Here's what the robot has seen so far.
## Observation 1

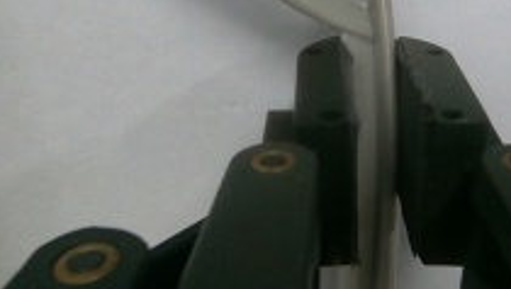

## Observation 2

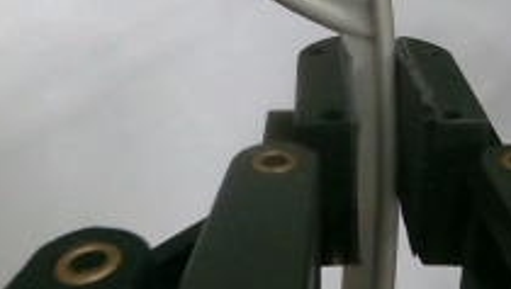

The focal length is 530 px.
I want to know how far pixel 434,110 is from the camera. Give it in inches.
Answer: 3.2 in
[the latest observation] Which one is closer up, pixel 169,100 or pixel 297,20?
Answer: pixel 169,100
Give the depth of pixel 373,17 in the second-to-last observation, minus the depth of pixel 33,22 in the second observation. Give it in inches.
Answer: -10.3 in
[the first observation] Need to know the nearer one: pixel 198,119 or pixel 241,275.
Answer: pixel 241,275
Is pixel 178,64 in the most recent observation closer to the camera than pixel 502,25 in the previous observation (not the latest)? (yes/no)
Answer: no
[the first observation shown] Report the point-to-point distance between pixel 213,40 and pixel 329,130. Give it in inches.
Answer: 1.6 in
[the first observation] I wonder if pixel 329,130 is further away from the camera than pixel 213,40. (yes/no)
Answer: no
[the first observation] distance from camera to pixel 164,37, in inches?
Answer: 4.2 in
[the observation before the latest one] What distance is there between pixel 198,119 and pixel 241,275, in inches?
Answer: 2.1 in
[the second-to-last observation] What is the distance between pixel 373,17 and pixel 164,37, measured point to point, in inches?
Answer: 1.6 in
